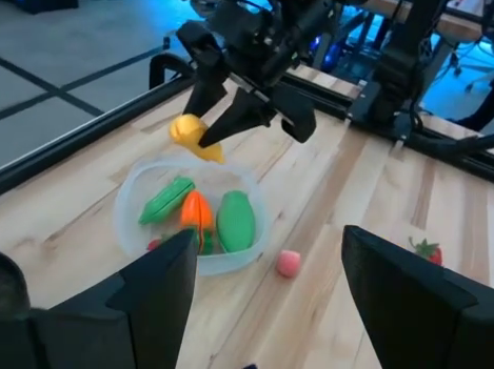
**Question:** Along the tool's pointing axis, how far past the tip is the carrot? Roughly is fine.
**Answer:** Roughly 26 cm

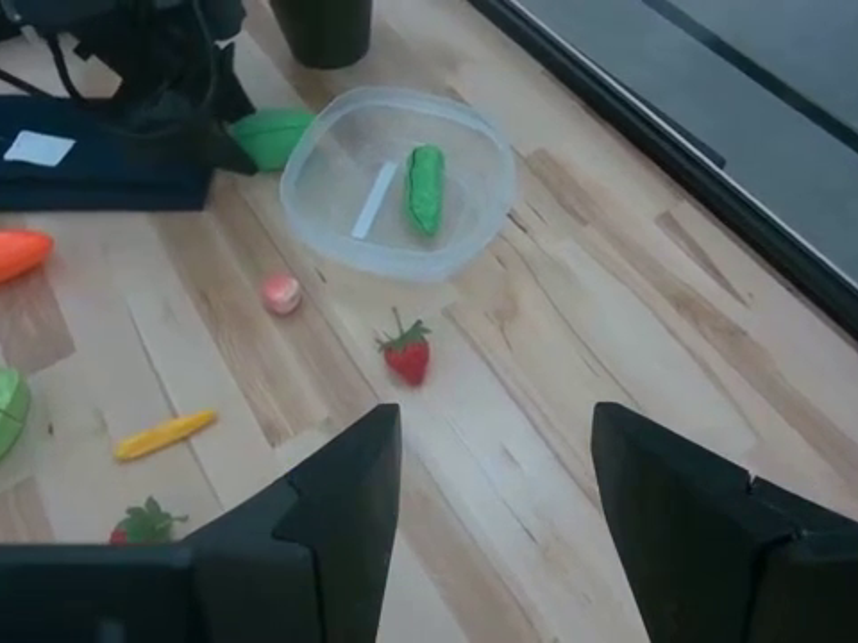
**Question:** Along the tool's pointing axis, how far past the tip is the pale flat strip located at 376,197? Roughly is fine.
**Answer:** Roughly 40 cm

